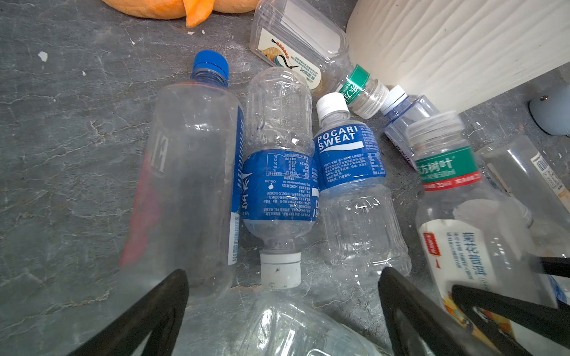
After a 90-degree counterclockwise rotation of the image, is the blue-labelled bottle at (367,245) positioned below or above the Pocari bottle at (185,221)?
above

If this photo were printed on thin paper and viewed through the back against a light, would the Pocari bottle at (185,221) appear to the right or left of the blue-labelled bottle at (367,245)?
right

